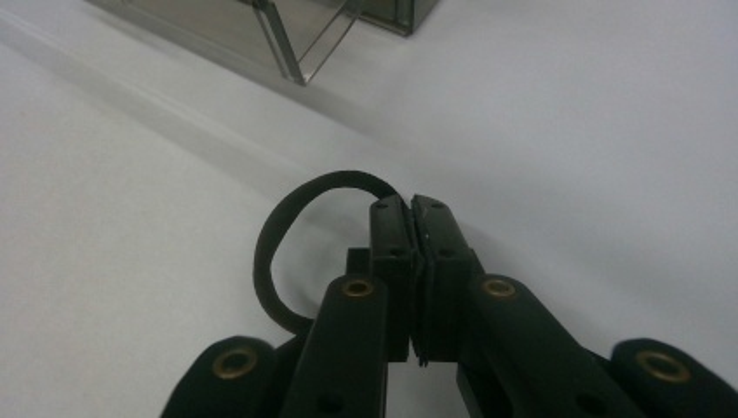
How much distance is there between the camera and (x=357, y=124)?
15.2cm

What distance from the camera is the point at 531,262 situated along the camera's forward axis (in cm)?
12.5

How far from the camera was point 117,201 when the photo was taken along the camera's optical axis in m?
0.144

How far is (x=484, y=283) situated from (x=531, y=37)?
0.447 ft

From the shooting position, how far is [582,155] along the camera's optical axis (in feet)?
0.459

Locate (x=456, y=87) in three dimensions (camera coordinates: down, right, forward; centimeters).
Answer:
(-5.0, 3.6, 15.6)

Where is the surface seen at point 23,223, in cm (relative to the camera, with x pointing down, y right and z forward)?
(0.6, -13.0, 14.2)

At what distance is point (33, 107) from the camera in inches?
6.49

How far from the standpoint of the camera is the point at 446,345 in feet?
0.263

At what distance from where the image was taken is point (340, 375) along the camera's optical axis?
0.172ft

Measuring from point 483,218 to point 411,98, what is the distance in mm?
58

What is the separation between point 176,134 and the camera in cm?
15.5

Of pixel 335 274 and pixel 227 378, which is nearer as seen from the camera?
pixel 227 378

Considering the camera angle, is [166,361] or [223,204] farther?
[223,204]

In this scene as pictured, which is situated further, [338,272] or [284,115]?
[284,115]

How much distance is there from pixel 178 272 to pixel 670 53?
0.697ft

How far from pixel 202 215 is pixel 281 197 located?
30 mm
